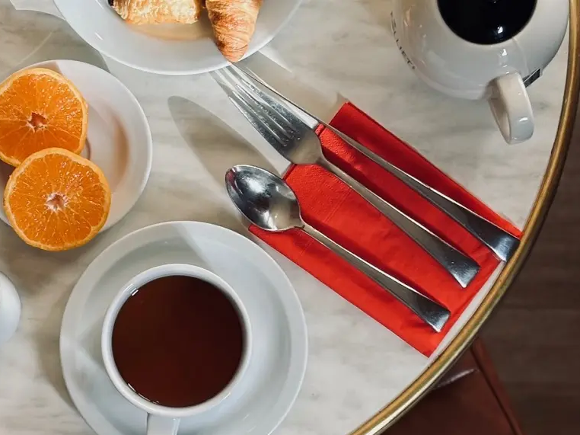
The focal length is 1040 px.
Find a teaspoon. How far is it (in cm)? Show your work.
Location: (287, 216)
Edges: (225, 172), (444, 322)
Size in pixels = sqrt((444 - 225)**2 + (322 - 172)**2) = 265 px
Physical size ~ 16.1 cm
Distance = focal length * physical size / size in pixels = 1040 * 16.1 / 265 = 63.2 cm
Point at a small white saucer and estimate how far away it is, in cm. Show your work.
Location: (262, 366)
Edges: (63, 311), (303, 372)
Size in pixels = sqrt((303 - 63)**2 + (372 - 311)**2) = 248 px
Physical size ~ 14.9 cm
Distance = focal length * physical size / size in pixels = 1040 * 14.9 / 248 = 62.5 cm
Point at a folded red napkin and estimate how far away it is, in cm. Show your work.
Location: (380, 230)
Edges: (318, 127), (457, 318)
Size in pixels = sqrt((457 - 318)**2 + (318 - 127)**2) = 236 px
Physical size ~ 14.5 cm
Distance = focal length * physical size / size in pixels = 1040 * 14.5 / 236 = 63.9 cm
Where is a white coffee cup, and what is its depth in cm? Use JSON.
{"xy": [158, 413], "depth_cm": 57.7}
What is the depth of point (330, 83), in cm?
65.3
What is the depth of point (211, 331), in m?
0.61
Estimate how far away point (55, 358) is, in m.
0.65
